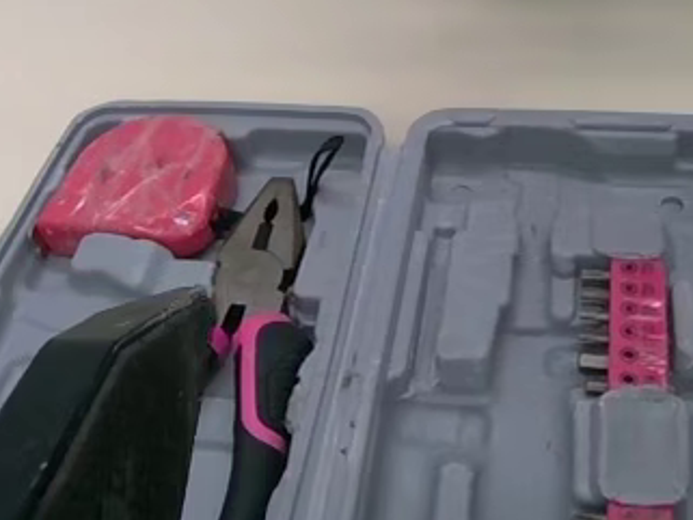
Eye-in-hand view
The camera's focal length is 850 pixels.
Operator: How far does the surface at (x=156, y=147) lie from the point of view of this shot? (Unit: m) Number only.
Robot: 0.307
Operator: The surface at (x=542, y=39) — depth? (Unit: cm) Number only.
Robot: 34.4
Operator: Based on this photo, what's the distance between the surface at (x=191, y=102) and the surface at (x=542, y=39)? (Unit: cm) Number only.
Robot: 14.3
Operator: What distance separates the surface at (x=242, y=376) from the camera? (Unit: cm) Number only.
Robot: 24.2
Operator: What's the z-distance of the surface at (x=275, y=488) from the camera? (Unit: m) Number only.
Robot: 0.222
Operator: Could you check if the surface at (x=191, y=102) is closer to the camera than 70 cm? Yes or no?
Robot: Yes.
